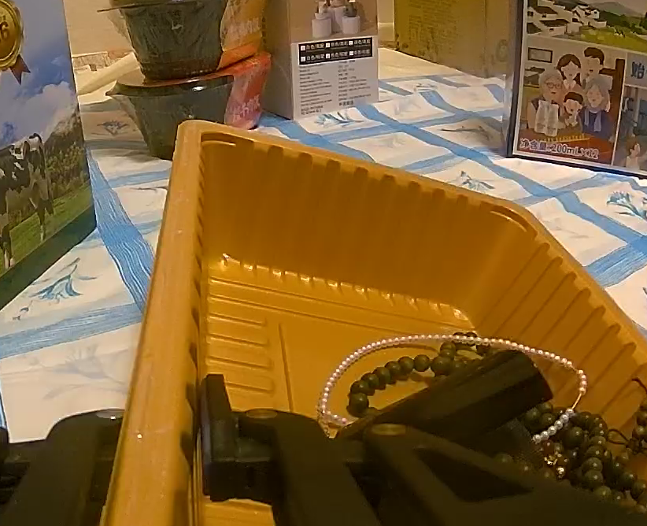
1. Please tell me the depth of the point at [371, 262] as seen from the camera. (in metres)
0.332 metres
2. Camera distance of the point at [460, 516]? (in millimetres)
67 millimetres
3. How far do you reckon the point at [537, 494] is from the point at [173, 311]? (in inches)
4.2 inches
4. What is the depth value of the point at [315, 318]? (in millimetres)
296 millimetres
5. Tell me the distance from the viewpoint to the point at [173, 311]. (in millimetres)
149 millimetres
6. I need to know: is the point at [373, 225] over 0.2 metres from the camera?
Yep
